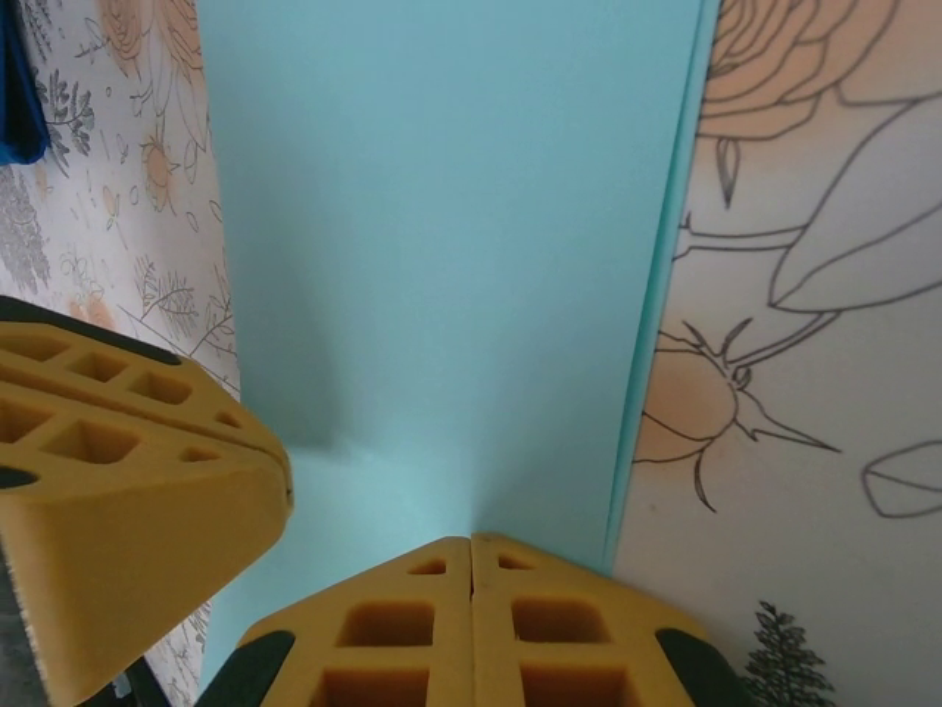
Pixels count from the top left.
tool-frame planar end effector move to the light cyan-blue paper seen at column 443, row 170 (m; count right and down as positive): (+0.00, -0.06)
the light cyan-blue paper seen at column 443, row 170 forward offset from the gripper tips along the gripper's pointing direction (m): 0.01
